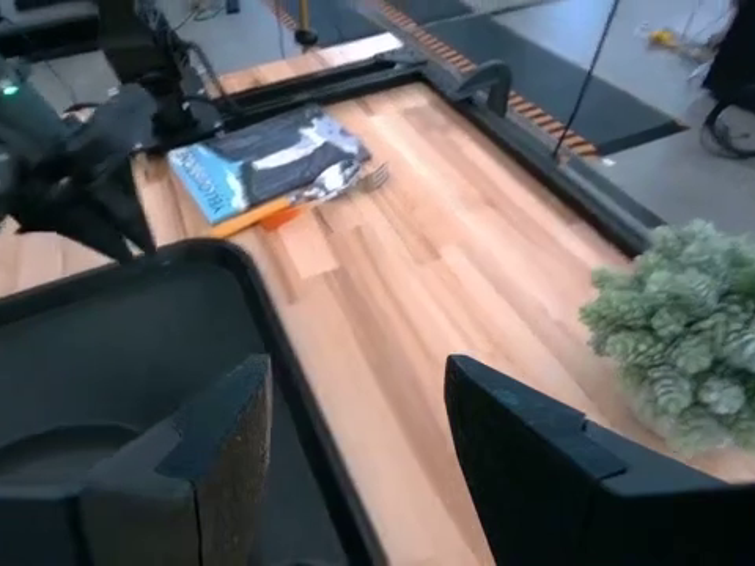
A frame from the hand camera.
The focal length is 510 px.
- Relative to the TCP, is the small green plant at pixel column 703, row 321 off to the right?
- Yes
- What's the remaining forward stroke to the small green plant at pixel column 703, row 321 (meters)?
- Approximately 0.185 meters
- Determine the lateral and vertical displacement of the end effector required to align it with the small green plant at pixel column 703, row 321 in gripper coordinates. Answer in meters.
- Right by 0.225 meters, then down by 0.072 meters
